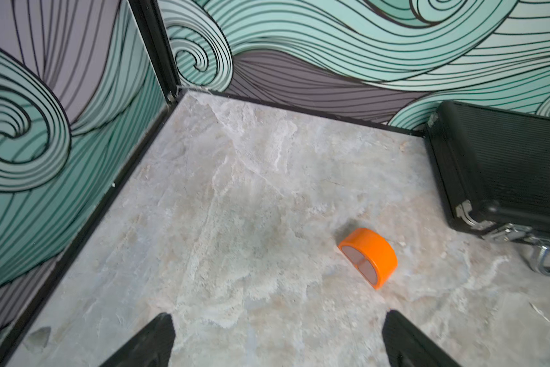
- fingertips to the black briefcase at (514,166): 38.6cm.
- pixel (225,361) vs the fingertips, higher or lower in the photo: Lower.
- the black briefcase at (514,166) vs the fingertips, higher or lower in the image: Higher.
